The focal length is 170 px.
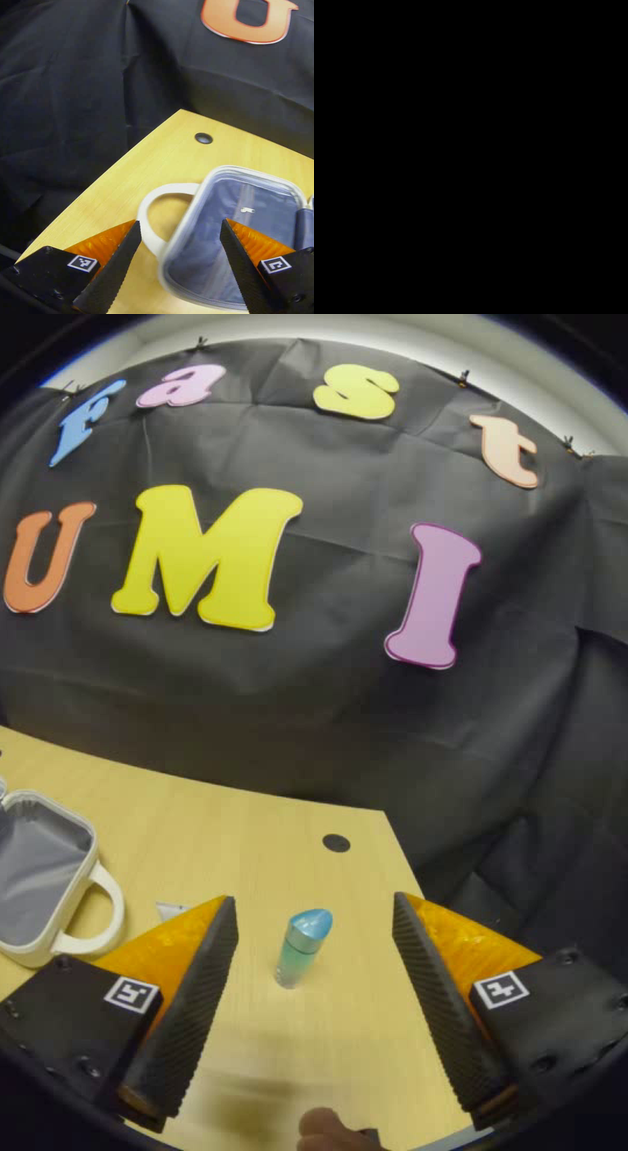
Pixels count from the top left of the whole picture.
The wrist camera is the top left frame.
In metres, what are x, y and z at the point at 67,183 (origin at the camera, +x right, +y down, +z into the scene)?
(-0.418, 0.137, 0.678)

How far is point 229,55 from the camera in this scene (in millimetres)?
350

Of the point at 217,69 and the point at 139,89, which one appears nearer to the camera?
the point at 217,69

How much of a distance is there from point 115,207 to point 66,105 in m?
0.41

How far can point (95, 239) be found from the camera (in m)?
0.10

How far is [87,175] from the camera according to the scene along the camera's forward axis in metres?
0.68

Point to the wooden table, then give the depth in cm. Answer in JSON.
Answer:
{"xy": [166, 158], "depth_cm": 36.0}

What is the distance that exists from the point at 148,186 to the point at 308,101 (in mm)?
511

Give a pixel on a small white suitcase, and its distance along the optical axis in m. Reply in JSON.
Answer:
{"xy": [187, 210], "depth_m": 0.210}

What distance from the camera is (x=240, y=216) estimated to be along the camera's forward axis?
204mm

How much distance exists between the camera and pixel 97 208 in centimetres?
25.4

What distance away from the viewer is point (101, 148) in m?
0.63

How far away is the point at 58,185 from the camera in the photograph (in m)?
0.67

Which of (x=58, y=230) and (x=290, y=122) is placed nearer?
(x=58, y=230)

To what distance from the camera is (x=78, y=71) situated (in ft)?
1.31

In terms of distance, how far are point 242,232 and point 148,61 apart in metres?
0.56

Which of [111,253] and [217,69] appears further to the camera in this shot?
[217,69]

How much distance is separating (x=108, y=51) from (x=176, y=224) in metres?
0.55

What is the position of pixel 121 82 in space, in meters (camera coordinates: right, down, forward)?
(-0.129, -0.278, 0.496)
